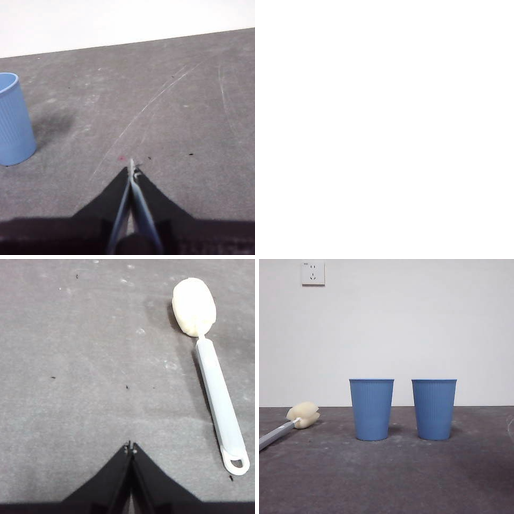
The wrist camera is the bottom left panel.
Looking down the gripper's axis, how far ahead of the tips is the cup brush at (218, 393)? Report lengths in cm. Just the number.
12.7
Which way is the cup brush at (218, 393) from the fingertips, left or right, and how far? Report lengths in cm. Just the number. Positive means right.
8.6
